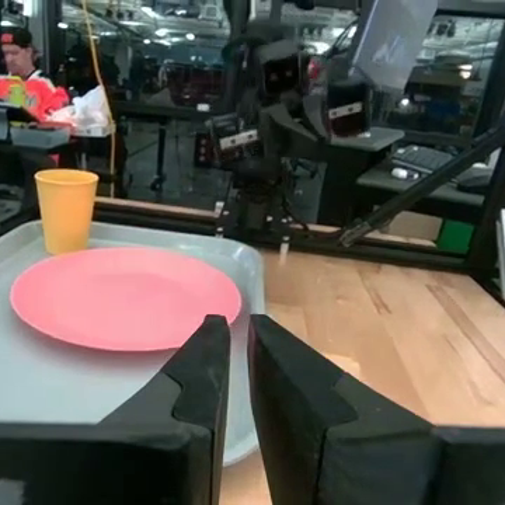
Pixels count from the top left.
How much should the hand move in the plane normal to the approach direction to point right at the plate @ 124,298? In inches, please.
3.6 inches to the left, then 6.4 inches down

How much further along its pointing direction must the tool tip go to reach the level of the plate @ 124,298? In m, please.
0.371 meters

